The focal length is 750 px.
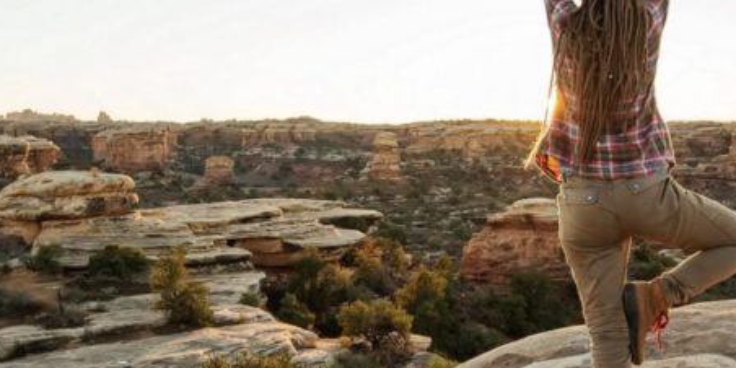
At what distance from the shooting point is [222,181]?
49.4m

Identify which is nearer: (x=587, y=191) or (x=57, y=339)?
(x=587, y=191)

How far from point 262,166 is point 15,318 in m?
44.1

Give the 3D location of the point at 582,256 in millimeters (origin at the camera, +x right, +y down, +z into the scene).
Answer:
(777, 263, 2676)

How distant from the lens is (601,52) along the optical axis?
2492 millimetres

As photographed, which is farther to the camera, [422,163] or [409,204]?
[422,163]

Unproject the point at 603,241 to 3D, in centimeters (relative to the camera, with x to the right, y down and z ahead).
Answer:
(84, 21, 263)

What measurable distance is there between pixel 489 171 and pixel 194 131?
3264 centimetres

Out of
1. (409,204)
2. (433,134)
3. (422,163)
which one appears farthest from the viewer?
(433,134)

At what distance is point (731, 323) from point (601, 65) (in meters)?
4.65

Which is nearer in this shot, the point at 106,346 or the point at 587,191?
the point at 587,191

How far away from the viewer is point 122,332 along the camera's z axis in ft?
49.8

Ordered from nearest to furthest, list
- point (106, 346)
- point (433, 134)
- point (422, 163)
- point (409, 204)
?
point (106, 346) < point (409, 204) < point (422, 163) < point (433, 134)

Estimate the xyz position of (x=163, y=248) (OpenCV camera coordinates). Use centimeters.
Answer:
(-542, 171, 2088)

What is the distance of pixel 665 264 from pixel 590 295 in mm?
24736

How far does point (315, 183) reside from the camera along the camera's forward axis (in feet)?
175

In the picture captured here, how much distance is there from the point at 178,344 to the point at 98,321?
247 cm

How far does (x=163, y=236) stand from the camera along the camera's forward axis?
2165cm

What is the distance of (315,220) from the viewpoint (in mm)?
26132

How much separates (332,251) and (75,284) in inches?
299

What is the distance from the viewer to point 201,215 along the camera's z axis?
24886mm

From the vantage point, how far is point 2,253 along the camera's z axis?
20318 millimetres

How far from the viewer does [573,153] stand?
2.63m
